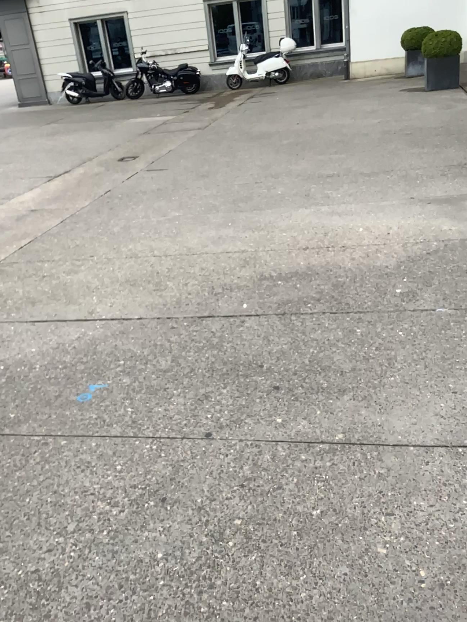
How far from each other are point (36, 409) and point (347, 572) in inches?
67.8

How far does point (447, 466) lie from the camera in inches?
81.7

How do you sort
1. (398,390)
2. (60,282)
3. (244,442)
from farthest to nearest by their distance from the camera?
(60,282), (398,390), (244,442)

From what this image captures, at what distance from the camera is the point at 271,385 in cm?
272

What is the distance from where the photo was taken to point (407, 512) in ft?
6.30

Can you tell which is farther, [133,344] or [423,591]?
[133,344]

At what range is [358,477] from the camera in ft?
6.89

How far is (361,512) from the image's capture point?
195 cm

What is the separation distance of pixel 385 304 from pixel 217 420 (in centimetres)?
133

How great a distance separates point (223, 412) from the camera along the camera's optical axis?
102 inches

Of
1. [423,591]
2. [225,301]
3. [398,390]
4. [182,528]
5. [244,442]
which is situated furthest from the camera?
[225,301]

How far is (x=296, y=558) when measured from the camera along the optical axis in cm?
181

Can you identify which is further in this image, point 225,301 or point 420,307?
point 225,301

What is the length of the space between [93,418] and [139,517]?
727 mm

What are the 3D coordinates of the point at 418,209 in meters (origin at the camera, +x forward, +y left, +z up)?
(4.90, -1.56, 0.86)

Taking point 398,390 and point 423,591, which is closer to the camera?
point 423,591

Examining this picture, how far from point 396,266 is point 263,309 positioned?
1004 millimetres

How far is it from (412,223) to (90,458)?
3258 millimetres

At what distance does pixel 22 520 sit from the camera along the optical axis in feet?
7.05

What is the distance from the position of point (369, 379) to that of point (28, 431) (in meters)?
1.58

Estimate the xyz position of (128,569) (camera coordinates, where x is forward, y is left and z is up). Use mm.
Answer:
(1875, 339, -833)

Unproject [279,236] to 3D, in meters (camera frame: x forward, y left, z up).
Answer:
(4.71, -0.38, 0.60)

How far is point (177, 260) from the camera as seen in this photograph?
14.7 feet
